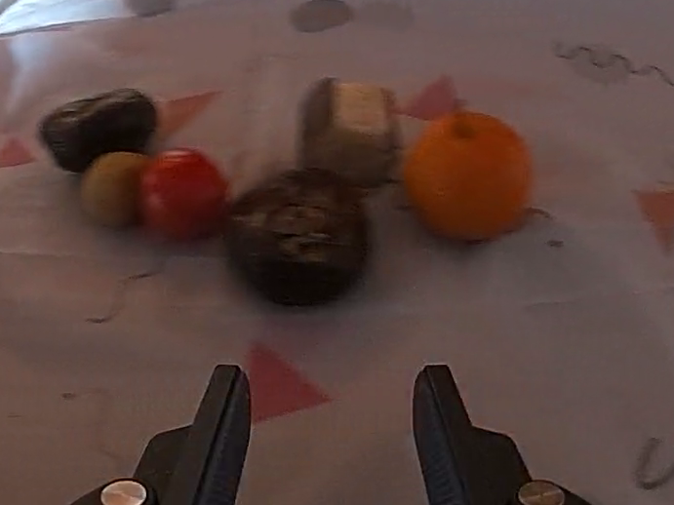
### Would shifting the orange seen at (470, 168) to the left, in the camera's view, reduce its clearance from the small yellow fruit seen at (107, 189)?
yes

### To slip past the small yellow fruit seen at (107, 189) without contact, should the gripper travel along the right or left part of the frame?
right

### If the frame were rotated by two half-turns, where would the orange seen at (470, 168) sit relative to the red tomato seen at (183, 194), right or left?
right

